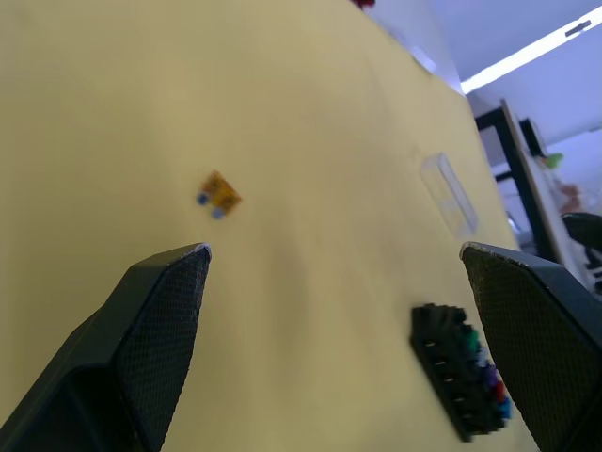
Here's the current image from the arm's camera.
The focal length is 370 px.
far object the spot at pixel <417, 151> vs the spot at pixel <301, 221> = The spot at pixel <417, 151>.
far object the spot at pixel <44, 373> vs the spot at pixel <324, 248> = The spot at pixel <324, 248>.
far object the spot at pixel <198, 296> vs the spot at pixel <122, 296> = The spot at pixel <198, 296>.
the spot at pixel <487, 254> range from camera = 0.086 m.
